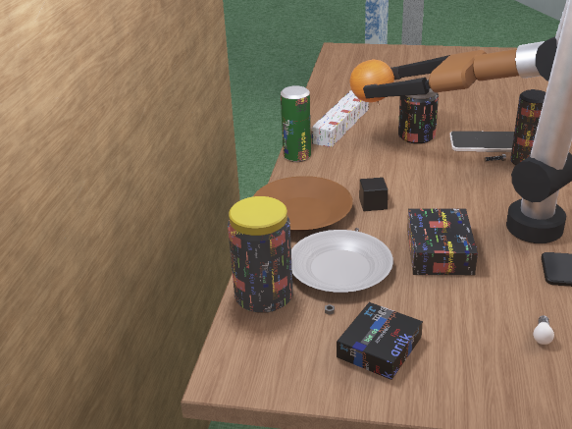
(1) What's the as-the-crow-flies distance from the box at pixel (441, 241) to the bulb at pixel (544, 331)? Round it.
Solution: Best guess: 0.20 metres.
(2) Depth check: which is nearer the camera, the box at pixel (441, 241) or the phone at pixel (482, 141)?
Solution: The box, by the look of it.
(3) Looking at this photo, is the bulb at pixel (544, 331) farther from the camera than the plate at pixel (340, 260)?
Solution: No
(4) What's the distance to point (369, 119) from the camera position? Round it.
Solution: I'd say 1.50 metres.
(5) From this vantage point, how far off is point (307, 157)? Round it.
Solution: Its depth is about 1.36 metres.
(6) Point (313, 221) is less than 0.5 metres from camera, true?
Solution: No
